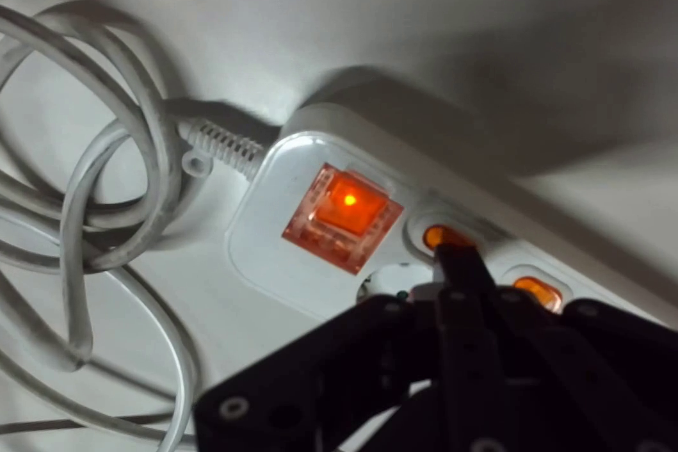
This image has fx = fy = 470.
The real-world width of the large square red-orange main switch at <349, 209> is close to 3.3cm.
From the viewpoint of this photo, the small oval orange rocker switch at <441, 237> is 17.5cm away.
The photo places the large square red-orange main switch at <349, 209> at a depth of 17.0cm.
